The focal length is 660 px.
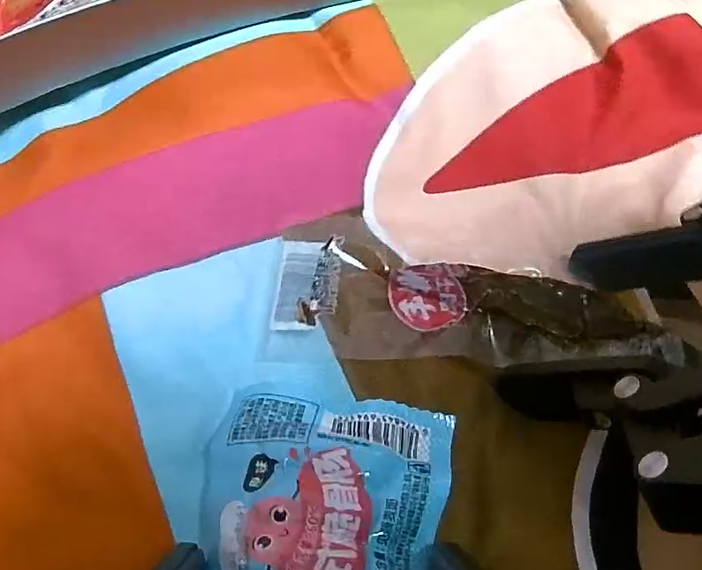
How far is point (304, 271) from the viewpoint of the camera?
0.207 metres

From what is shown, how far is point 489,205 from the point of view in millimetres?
232

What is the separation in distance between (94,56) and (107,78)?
19 mm

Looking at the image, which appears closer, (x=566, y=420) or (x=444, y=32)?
(x=566, y=420)

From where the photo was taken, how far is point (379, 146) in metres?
0.231

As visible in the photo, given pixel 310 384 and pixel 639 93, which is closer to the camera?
pixel 310 384

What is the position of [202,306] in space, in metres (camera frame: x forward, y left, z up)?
(0.194, 0.044, -0.006)

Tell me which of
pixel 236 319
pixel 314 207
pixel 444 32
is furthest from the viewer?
pixel 444 32

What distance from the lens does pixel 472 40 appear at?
245mm

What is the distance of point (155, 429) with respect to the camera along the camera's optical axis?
17.3 cm

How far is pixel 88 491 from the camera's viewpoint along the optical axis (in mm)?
161

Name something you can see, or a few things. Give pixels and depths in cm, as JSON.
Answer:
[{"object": "colourful bedspread", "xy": [153, 209], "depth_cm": 20.2}]

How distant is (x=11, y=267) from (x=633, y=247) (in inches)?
7.61

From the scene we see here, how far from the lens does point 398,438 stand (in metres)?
0.151

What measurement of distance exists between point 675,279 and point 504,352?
6.1cm

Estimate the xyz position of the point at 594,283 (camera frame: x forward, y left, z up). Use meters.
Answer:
(0.209, -0.080, 0.002)

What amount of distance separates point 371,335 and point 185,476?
6.9 centimetres

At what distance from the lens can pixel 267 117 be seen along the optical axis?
0.222m
